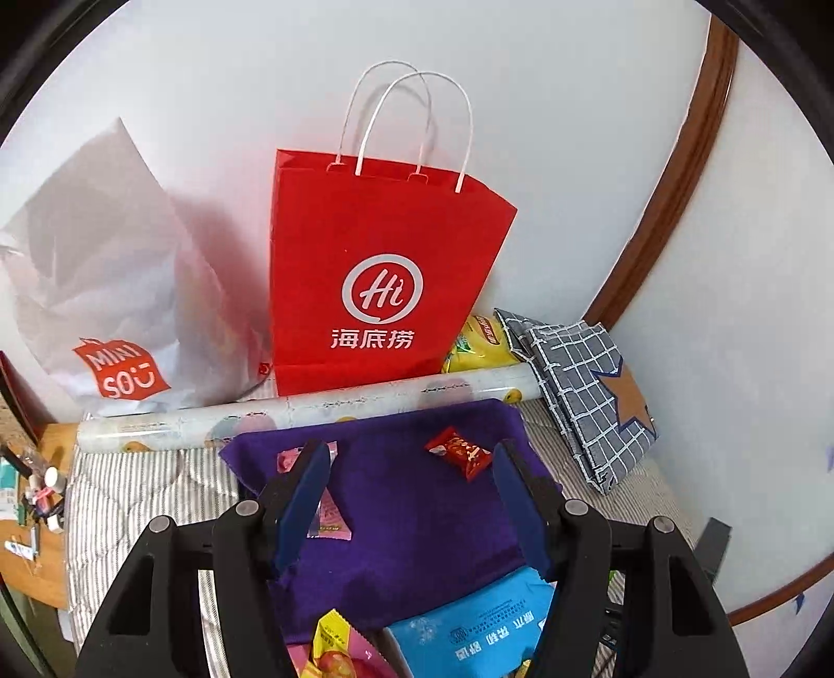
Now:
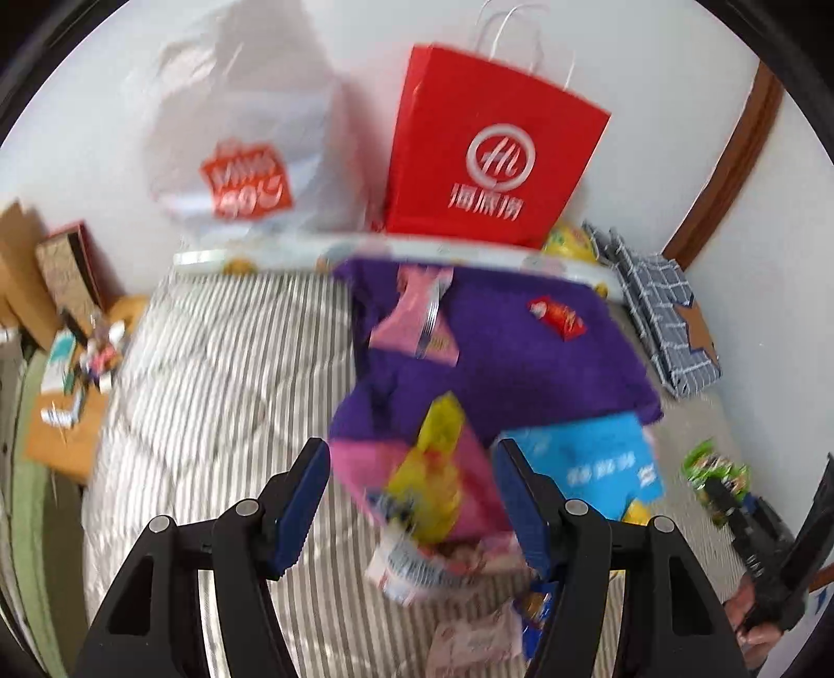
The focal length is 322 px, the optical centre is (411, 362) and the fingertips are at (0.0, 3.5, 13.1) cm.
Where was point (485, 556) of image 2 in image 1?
out of view
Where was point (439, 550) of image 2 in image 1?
out of view
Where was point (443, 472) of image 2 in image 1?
[338, 669]
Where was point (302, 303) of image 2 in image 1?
[200, 484]
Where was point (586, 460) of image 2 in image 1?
[477, 635]
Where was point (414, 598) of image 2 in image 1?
out of view
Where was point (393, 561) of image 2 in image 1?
out of view
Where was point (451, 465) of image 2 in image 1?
[344, 664]
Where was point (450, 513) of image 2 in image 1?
out of view
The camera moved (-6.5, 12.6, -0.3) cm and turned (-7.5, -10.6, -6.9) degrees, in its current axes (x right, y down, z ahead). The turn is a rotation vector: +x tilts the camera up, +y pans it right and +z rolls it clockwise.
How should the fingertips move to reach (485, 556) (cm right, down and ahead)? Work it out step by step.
Match in image 1: out of view, so can't triangulate
Estimated depth: about 16.3 cm
Right of the camera: about 4.4 cm
Down from the camera: about 11.6 cm
From the fingertips = (right, down, depth) - fingertips = (4.4, 11.6, 16.3) - (0.0, 3.5, 13.1) = (4.4, 8.1, 3.2) cm
Is that point where the fingertips would close? no
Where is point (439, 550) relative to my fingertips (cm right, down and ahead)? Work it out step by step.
Match in image 1: out of view, so can't triangulate
Estimated depth: about 16.1 cm
Right of the camera: about 1.6 cm
Down from the camera: about 10.8 cm
From the fingertips = (right, down, depth) - fingertips = (1.6, 10.8, 16.1) - (0.0, 3.5, 13.1) = (1.6, 7.3, 3.0) cm
Is that point where the fingertips would close? no
